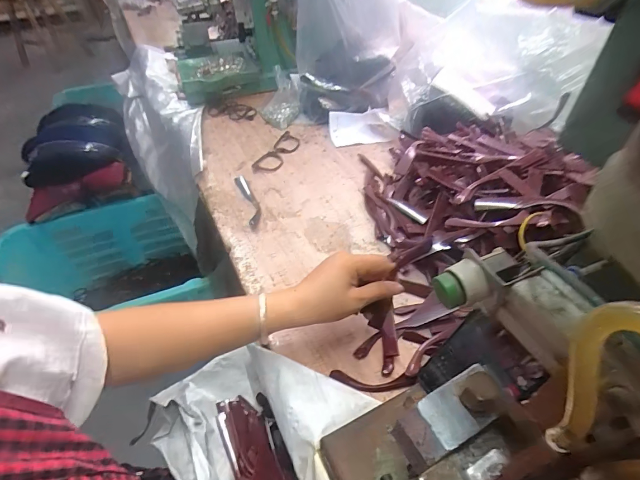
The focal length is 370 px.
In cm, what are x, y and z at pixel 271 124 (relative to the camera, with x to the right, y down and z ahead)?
(-11.2, -26.4, 84.0)

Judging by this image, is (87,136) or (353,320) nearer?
(353,320)

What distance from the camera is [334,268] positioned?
1.288 ft

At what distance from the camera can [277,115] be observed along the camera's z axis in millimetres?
836

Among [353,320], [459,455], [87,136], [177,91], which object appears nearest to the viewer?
[459,455]

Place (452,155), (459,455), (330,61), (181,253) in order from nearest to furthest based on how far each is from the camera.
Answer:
1. (459,455)
2. (452,155)
3. (330,61)
4. (181,253)

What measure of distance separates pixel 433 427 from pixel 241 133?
0.757m

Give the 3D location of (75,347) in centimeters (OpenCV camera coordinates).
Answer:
(-21.0, 9.2, 31.5)

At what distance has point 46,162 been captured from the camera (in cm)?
119.8

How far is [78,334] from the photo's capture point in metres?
0.310

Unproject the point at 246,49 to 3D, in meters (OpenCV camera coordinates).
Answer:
(-0.201, -0.522, 1.005)

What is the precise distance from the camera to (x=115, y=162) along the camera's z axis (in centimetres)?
122.7

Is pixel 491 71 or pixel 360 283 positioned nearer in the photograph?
pixel 360 283

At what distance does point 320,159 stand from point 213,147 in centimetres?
24.1

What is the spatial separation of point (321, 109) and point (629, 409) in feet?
2.588

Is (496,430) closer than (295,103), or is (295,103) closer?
(496,430)

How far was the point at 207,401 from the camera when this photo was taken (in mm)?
542

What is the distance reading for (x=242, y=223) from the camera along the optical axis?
2.019 feet

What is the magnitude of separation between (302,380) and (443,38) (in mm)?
673

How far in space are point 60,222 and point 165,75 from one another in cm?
65.5

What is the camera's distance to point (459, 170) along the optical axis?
0.563 m

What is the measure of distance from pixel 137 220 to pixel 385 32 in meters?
1.084

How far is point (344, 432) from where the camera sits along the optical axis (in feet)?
1.138
